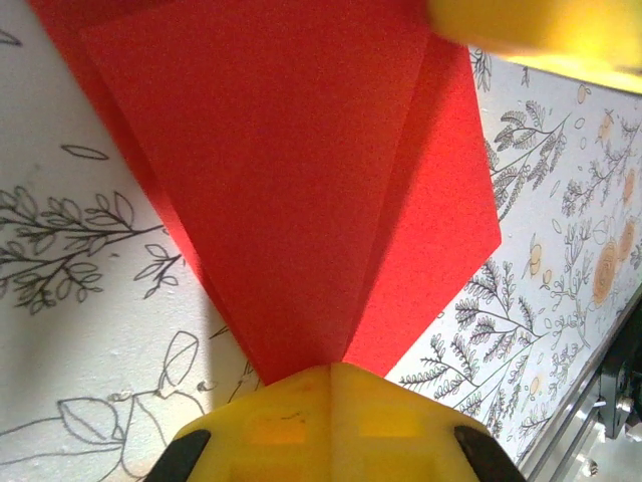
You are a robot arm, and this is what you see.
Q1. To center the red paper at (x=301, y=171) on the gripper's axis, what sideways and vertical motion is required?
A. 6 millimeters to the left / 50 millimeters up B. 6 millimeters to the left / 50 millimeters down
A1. A.

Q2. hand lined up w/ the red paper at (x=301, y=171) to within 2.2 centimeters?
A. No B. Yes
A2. A.

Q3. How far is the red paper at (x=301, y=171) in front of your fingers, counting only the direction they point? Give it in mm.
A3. 8 millimeters

